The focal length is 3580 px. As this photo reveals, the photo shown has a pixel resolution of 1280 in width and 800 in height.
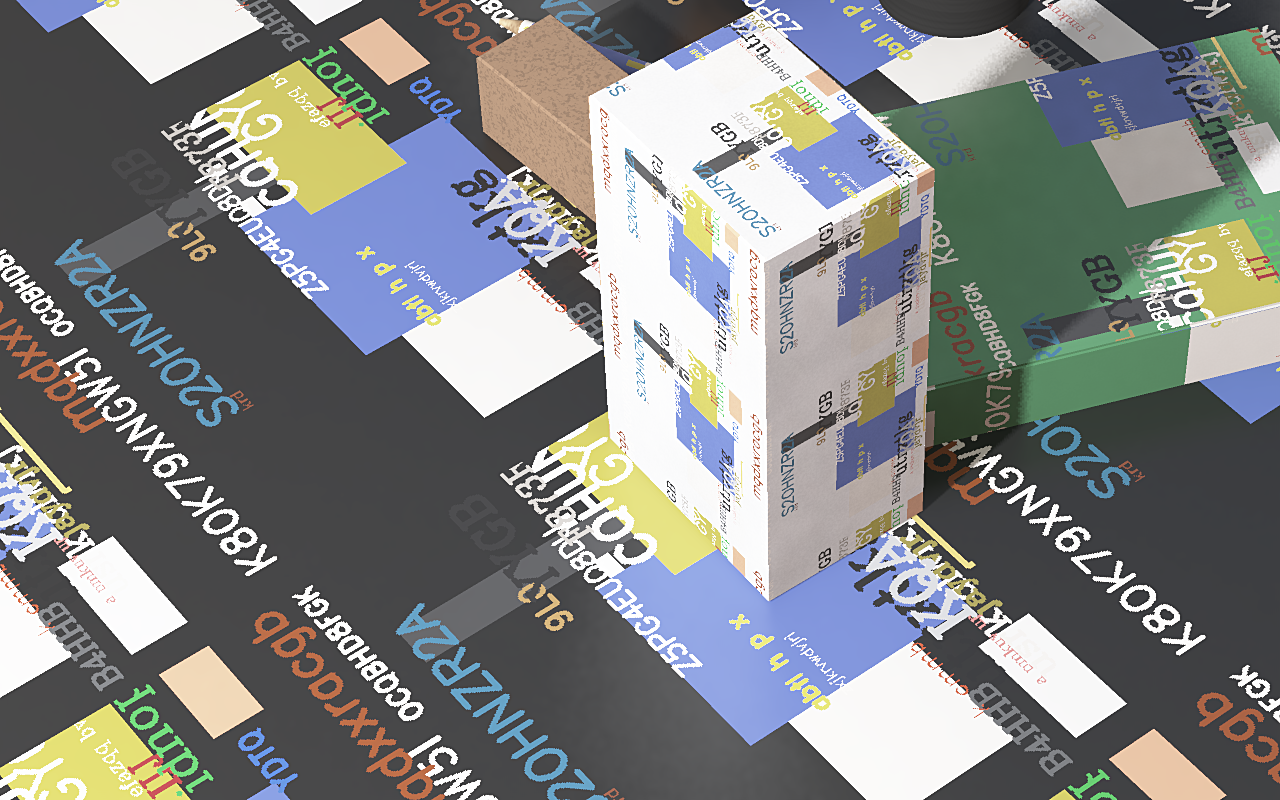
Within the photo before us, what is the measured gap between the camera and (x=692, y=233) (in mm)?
1085

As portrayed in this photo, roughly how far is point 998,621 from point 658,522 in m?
0.119

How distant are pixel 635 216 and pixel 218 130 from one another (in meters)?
0.269

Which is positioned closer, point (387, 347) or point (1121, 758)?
point (1121, 758)

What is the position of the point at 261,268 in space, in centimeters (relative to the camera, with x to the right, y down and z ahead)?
(-13.5, -4.7, 128.1)

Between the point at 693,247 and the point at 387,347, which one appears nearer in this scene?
the point at 693,247

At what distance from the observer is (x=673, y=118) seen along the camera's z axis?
109.3 centimetres

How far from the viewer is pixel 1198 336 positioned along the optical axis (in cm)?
121.2

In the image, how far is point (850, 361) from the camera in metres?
1.112

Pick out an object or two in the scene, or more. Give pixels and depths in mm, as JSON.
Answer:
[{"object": "box", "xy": [764, 300], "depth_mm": 1064}]

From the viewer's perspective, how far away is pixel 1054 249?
4.043 feet

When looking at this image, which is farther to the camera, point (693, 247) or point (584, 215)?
point (584, 215)

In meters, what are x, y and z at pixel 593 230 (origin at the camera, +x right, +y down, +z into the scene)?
(-0.017, -0.061, 1.288)

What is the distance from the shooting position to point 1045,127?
4.176 feet

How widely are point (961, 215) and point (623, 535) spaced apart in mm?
169

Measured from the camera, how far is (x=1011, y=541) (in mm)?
1184

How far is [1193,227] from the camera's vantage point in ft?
4.059

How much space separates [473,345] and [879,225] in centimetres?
22.2
